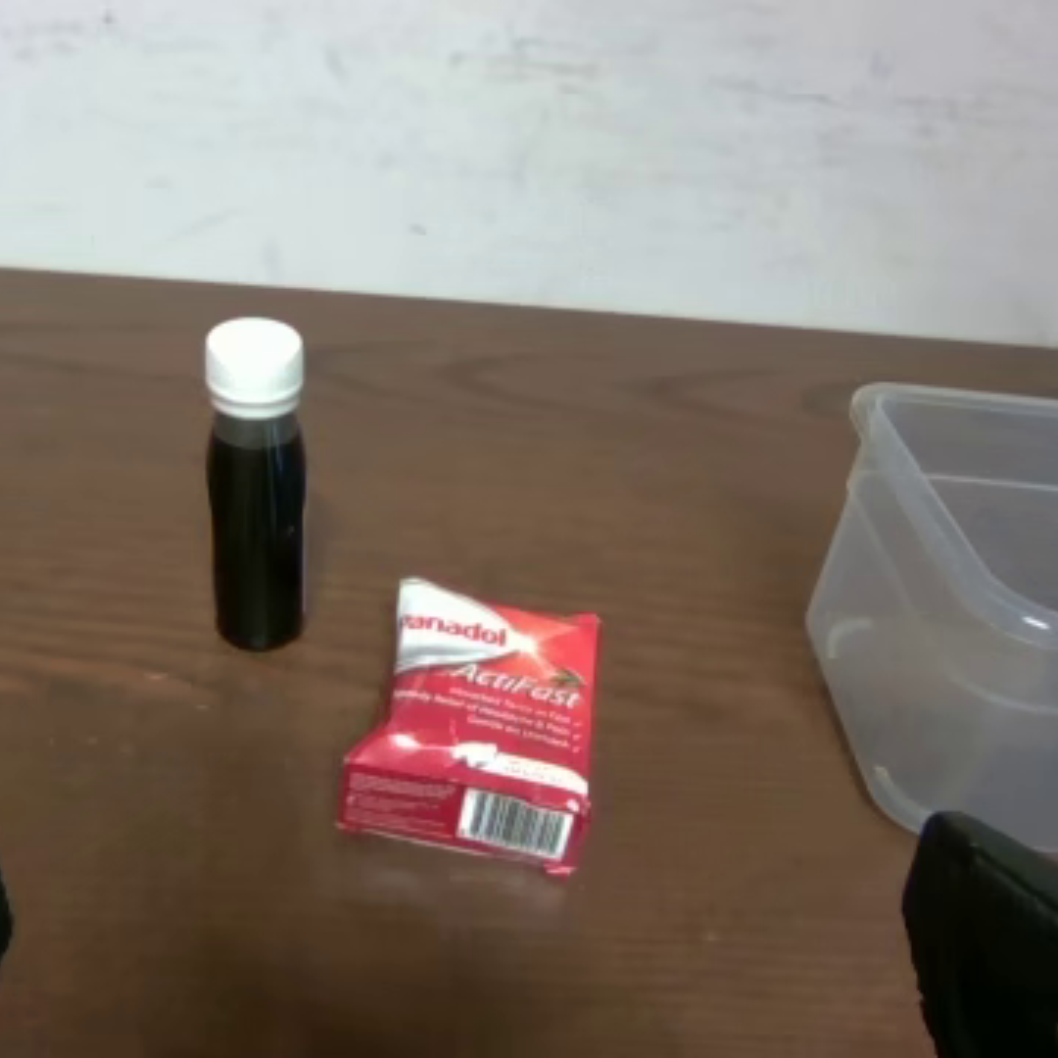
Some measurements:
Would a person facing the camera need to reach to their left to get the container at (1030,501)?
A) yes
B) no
A

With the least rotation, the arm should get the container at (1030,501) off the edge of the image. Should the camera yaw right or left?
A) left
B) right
A

